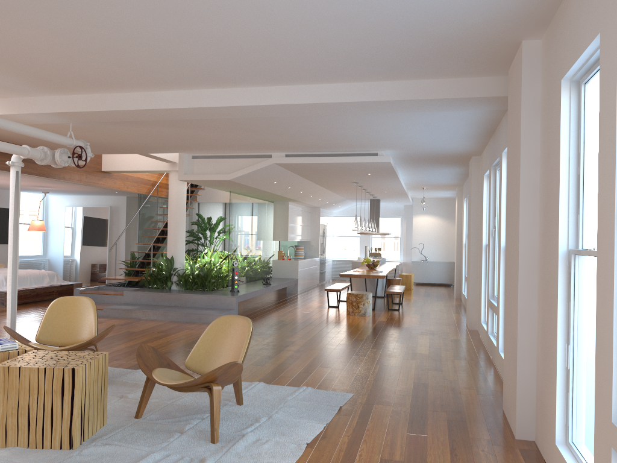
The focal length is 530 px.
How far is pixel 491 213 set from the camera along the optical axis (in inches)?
267

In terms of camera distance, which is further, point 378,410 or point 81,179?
point 81,179

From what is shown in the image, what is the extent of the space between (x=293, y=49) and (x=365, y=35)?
0.60 meters

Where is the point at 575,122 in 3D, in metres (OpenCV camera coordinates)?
(1.55, -0.63, 3.11)

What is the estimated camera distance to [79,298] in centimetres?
539

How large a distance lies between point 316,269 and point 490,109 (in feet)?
34.7

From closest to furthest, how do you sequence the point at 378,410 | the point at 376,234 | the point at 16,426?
the point at 16,426, the point at 378,410, the point at 376,234

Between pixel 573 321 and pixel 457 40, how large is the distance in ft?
6.75

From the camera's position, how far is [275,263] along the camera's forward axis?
1330cm

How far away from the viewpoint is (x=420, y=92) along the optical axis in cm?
474

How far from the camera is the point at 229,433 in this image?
12.1 feet

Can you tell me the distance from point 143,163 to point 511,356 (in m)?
7.94

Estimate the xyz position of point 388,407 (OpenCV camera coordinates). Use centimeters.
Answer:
(66, 144, 439)

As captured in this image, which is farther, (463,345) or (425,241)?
(425,241)

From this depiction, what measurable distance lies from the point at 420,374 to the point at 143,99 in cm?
395

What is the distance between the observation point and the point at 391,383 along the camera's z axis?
511 cm

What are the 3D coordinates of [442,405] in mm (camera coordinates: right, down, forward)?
(1120, 1453, 4466)

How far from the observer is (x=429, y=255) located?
16.9 meters

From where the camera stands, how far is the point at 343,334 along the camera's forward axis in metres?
7.65

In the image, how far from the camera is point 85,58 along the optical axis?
4365 millimetres

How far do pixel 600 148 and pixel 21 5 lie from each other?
3.42 meters

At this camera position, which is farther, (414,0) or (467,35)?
(467,35)

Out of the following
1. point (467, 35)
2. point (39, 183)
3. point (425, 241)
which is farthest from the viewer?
point (425, 241)
